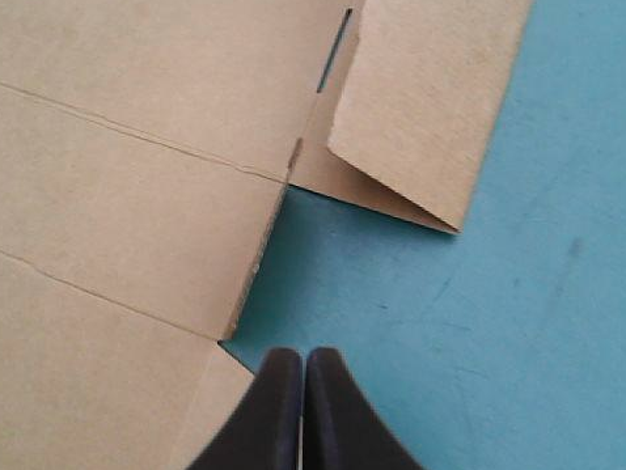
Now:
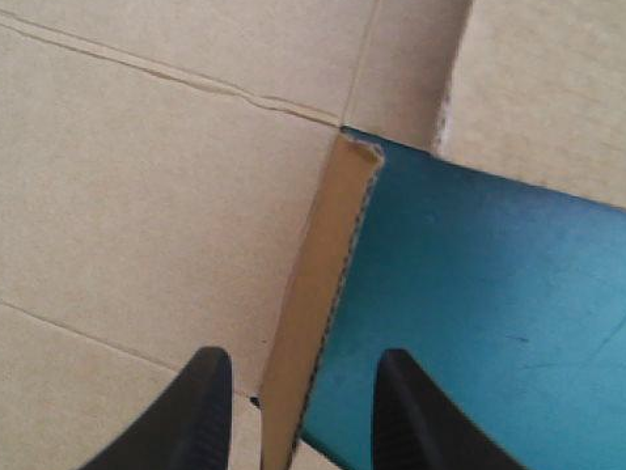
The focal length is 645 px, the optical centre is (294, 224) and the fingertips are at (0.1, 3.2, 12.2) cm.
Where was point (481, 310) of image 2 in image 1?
[359, 290]
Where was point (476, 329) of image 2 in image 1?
[357, 301]
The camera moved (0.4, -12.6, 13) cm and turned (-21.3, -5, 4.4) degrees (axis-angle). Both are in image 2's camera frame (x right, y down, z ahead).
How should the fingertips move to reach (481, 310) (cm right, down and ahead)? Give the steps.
Match in image 1: (359, 290)
Lens distortion: small
With the camera's turn undone = (359, 290) rotated by (21.3, 5, -4.4) degrees = (416, 37)
Disparity in y = 37 - 310 = -273 px
Pixels from centre = 37 - 224 = -187 px
Depth = (focal length * move down - pixels from centre * move ahead) / disparity = (645 * (-12.6) - (-187) * 13) / (-273) = (-8127 - (-2431)) / (-273) = -5696 / (-273) = 20.9 cm
Right of the camera = (x - centre x) * depth / focal length = (481 - 294) * 20.9 / 645 = 6.1 cm
Down from the camera = (y - centre y) * depth / focal length = (310 - 224) * 20.9 / 645 = 2.8 cm
From the fingertips = (right, down, depth) - fingertips = (6.1, 2.8, 20.9) - (0.1, 3.2, 12.2) = (6.0, -0.4, 8.7) cm
Is that point where the fingertips would close? no
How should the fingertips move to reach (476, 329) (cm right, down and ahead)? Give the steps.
Match in image 1: (357, 301)
Lens distortion: small
With the camera's turn undone = (357, 301) rotated by (21.3, 5, -4.4) degrees = (414, 49)
Disparity in y = 49 - 329 = -280 px
Pixels from centre = 49 - 224 = -175 px
Depth = (focal length * move down - pixels from centre * move ahead) / disparity = (645 * (-12.6) - (-175) * 13) / (-280) = (-8127 - (-2275)) / (-280) = -5852 / (-280) = 20.9 cm
Right of the camera = (x - centre x) * depth / focal length = (476 - 294) * 20.9 / 645 = 5.9 cm
Down from the camera = (y - centre y) * depth / focal length = (329 - 224) * 20.9 / 645 = 3.4 cm
From the fingertips = (right, down, depth) - fingertips = (5.9, 3.4, 20.9) - (0.1, 3.2, 12.2) = (5.8, 0.2, 8.7) cm
Is that point where the fingertips would close? no
